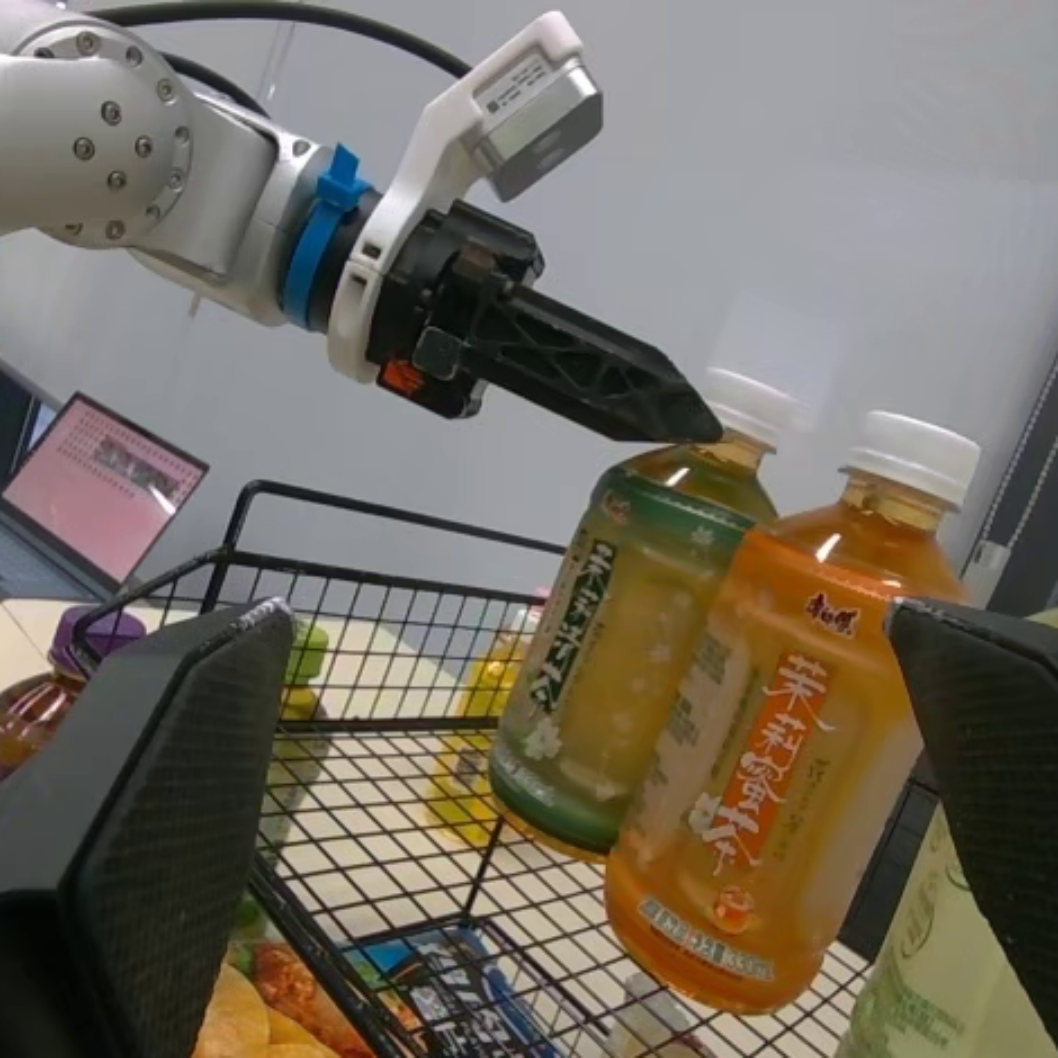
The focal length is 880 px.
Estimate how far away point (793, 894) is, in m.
0.212
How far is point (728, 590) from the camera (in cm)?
23.1
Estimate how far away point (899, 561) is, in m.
0.216
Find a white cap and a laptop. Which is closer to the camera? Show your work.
White cap: at (921, 455), depth ≈ 21.6 cm
Laptop: at (102, 485), depth ≈ 115.3 cm
Compare the depths: 21.6 < 115.3
Closer to the camera: white cap
